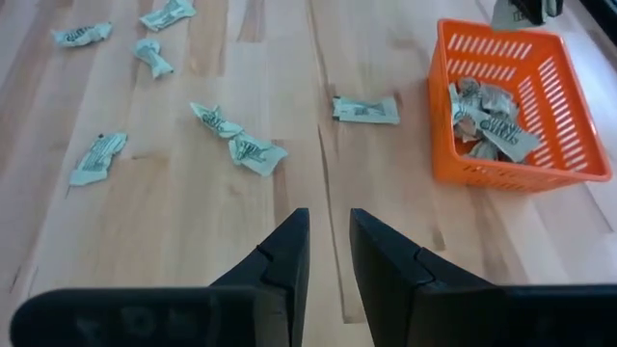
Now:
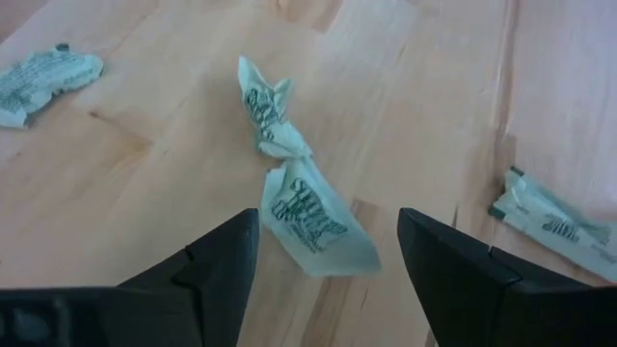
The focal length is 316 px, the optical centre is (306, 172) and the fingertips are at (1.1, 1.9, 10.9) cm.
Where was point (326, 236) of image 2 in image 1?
[263, 153]
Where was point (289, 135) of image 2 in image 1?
[230, 125]
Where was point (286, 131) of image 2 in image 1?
[228, 124]
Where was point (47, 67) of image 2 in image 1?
[104, 145]
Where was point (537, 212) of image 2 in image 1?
[350, 109]
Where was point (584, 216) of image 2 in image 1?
[370, 102]
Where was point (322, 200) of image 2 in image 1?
[256, 144]
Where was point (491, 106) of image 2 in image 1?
[317, 71]
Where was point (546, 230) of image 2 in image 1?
[356, 115]
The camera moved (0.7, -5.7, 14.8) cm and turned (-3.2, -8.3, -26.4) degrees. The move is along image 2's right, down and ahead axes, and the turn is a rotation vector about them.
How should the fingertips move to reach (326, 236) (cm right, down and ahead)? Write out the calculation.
Match in image 1: (263, 153)
Lens distortion: small
With the camera's turn undone = (263, 153) rotated by (3.2, 8.3, 26.4) degrees = (324, 129)
Disparity in y = 129 - 236 = -107 px
Pixels from centre = 129 - 172 = -43 px
Depth = (focal length · move down - pixels from centre · move ahead) / disparity = (316 · (-5.7) - (-43) · 14.8) / (-107) = (-1801.2 - (-636.4)) / (-107) = -1164.8 / (-107) = 10.9 cm
Right of the camera = (x - centre x) · depth / focal length = (326 - 306) · 10.9 / 316 = 0.7 cm
Down from the camera = (y - centre y) · depth / focal length = (236 - 172) · 10.9 / 316 = 2.2 cm
From the fingertips = (right, down, depth) - fingertips = (0.7, 2.2, 10.9) - (1.1, 1.9, 10.9) = (-0.4, 0.3, 0.0) cm
Between the fingers? yes
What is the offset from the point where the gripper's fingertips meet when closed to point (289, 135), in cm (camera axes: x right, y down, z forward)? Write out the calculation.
Match in image 1: (230, 125)
Lens distortion: small
With the camera's turn undone = (230, 125) rotated by (3.2, 8.3, 26.4) degrees = (307, 90)
Disparity in y = 90 - 135 = -45 px
Pixels from centre = 90 - 172 = -82 px
Depth = (focal length · move down - pixels from centre · move ahead) / disparity = (316 · (-5.7) - (-82) · 14.8) / (-45) = (-1801.2 - (-1213.6)) / (-45) = -587.6 / (-45) = 13.1 cm
Right of the camera = (x - centre x) · depth / focal length = (289 - 306) · 13.1 / 316 = -0.7 cm
Down from the camera = (y - centre y) · depth / focal length = (135 - 172) · 13.1 / 316 = -1.5 cm
From the fingertips = (right, down, depth) - fingertips = (-0.7, -1.5, 13.1) - (1.1, 1.9, 10.9) = (-1.8, -3.4, 2.2) cm
Between the fingers? no
